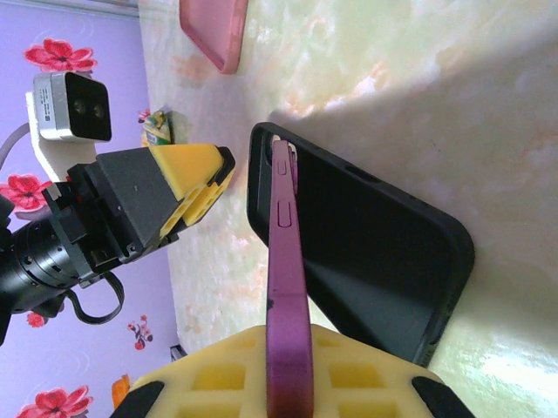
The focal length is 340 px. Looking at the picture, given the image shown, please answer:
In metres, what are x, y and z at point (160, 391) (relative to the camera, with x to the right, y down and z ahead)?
(-0.022, 0.033, 0.061)

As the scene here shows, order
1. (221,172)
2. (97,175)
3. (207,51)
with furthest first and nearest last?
(207,51) → (221,172) → (97,175)

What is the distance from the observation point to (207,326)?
1.374 ft

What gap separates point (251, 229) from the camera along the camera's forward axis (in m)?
0.264

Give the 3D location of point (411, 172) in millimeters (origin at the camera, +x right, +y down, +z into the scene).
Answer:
(48, -14, 125)

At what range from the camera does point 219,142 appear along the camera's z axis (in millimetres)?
309

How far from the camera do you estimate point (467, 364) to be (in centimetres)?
11.2

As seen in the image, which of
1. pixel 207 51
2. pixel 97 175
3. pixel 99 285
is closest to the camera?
pixel 97 175

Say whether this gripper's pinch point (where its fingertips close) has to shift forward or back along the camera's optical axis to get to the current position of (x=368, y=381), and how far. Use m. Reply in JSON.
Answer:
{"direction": "back", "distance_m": 0.022}

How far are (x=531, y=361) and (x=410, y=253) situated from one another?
45 millimetres

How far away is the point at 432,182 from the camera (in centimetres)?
11.8

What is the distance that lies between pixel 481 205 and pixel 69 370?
0.771 meters

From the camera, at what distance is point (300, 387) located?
5.7 centimetres

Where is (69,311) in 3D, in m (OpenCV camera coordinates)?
(-0.406, 0.195, 0.643)

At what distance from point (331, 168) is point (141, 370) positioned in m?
0.717

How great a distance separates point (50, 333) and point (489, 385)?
2.433ft

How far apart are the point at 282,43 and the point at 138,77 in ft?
2.117

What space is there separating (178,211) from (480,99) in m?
0.163

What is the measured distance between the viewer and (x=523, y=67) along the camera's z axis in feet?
0.292

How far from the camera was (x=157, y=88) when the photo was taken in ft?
1.786

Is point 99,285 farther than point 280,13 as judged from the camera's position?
Yes

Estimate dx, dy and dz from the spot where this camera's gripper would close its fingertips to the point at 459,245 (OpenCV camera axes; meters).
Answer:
(0.053, -0.026, 0.011)

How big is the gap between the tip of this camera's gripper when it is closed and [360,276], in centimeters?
6.3

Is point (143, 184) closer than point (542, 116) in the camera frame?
No

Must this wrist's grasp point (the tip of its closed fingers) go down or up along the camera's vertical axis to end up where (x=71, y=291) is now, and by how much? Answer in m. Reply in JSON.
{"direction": "down", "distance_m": 0.032}

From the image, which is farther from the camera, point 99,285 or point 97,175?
point 99,285

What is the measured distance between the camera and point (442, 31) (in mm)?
108
